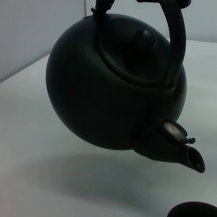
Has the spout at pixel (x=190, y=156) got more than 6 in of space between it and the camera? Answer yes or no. yes
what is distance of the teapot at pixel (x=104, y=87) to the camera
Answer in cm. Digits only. 29.2
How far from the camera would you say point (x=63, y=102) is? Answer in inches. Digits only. 12.1
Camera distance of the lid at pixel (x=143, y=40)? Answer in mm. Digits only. 299
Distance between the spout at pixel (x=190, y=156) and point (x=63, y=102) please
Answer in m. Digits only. 0.109
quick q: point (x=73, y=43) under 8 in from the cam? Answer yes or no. no
